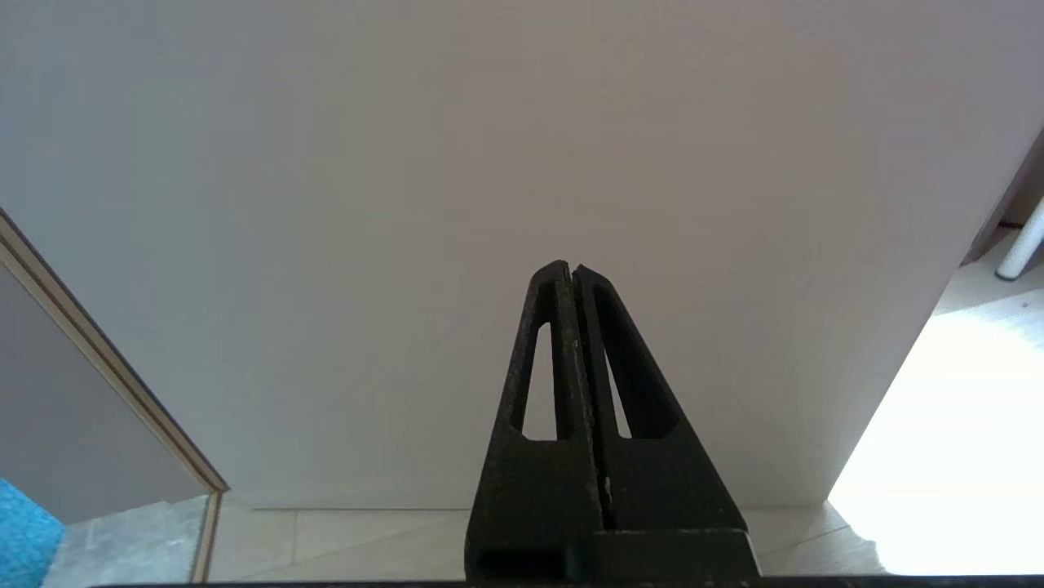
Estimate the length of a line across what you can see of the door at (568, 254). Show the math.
Actual span ~ 90.6 cm
Opposite edges: (43, 254), (962, 254)
Apparent span = 962 - 43 = 919 px
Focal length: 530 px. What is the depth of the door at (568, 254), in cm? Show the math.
Depth = focal length * actual span / apparent span = 530 * 90.6 / 919 = 52.3 cm
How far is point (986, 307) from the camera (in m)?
1.112
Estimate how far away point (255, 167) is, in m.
0.466
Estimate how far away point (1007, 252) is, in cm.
121.8
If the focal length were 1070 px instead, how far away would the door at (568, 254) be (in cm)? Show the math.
Depth = focal length * actual span / apparent span = 1070 * 90.6 / 919 = 105.5 cm
